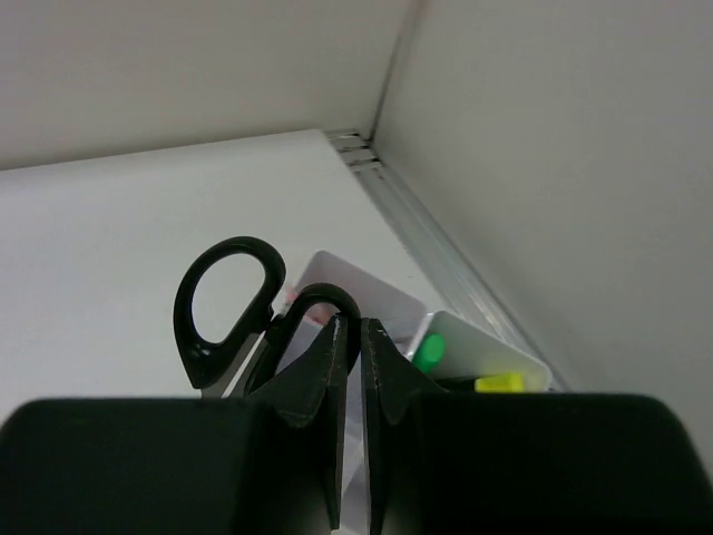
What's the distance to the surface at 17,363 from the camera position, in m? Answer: 0.348
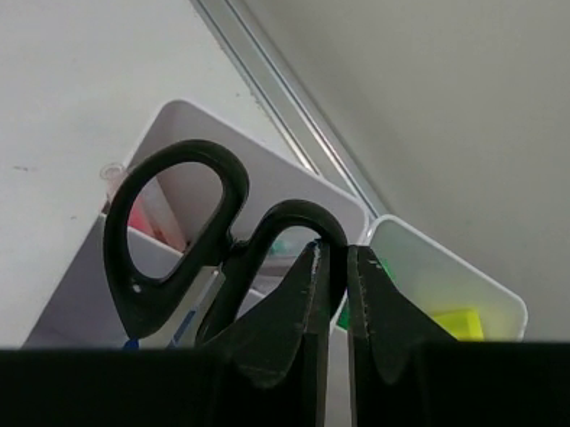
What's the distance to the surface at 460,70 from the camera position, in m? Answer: 0.438
